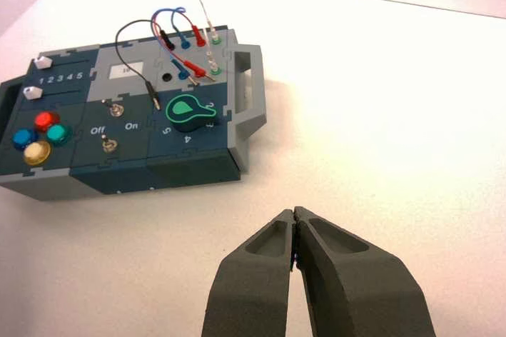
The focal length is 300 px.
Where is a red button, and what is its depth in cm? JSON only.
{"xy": [48, 118], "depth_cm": 39.8}
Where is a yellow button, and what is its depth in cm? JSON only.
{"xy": [37, 151], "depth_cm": 37.8}
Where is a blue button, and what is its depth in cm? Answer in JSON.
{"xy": [25, 136], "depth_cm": 39.0}
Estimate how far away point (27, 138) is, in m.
0.389
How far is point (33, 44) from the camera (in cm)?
61.3
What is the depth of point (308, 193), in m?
0.411
